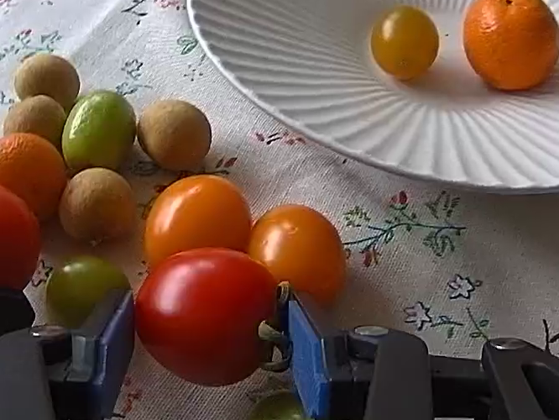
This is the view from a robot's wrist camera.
Horizontally in the photo, is the path from the mandarin to the yellow tomato at (403,40) to the right or to the left? Format: JSON
=> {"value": "left"}
Is the yellow tomato at (403,40) too wide for gripper fingers that max out at 1.1 centimeters? Format: JSON
=> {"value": true}
Relative to the green tomato at (93,131), is the mandarin up or down in the image? Format: JSON
=> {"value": "up"}
In this wrist-camera shot, is the mandarin to the right or the left of the green tomato at (93,131)? Format: JSON
=> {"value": "right"}
quick one: in the image, would the green tomato at (93,131) go down or up to get to the yellow tomato at (403,40)? Format: JSON
=> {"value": "up"}
